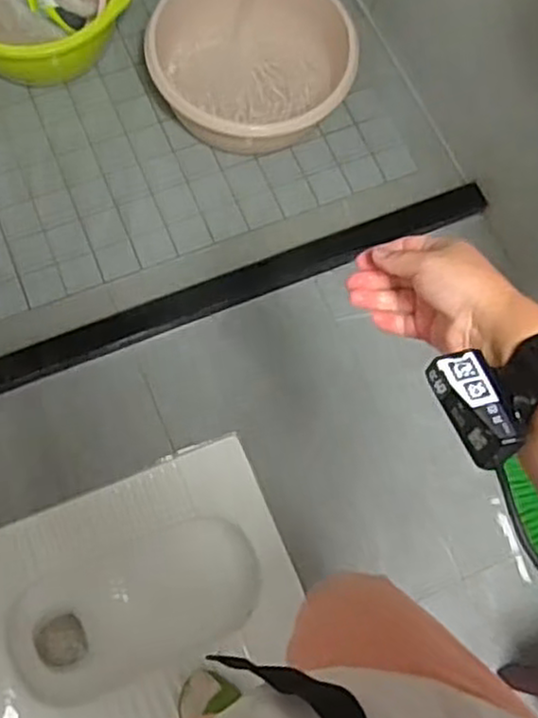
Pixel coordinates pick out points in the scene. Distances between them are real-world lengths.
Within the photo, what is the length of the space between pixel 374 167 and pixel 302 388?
0.516 metres

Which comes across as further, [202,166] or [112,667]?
[202,166]

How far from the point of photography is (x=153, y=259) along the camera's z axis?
4.643 ft

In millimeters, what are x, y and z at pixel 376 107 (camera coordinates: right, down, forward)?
(230, -543, 1570)

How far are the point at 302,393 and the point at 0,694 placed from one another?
0.759 m

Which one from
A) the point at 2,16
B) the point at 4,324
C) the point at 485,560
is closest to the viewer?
the point at 485,560

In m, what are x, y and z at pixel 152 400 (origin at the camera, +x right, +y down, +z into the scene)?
(-0.224, 0.080, 1.354)

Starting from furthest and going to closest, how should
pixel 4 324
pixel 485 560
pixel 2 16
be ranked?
pixel 2 16
pixel 4 324
pixel 485 560

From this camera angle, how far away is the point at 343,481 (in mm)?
1333

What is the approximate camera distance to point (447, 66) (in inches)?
57.42

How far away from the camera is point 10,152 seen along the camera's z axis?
1.471 m

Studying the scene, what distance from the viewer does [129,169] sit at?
4.845 feet

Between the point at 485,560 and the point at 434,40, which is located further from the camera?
the point at 434,40

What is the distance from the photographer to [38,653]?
1263 mm

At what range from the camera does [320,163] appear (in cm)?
154.7

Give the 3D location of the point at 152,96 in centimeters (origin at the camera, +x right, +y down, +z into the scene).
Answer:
(-25.2, -56.6, 152.7)

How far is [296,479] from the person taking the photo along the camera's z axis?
52.82 inches

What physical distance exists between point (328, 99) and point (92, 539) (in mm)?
1030

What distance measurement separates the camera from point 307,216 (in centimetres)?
149.4

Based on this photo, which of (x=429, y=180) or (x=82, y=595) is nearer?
(x=82, y=595)

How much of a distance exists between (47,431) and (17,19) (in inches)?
35.02

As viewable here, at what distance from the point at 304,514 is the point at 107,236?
0.670 metres

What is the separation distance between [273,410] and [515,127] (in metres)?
0.688
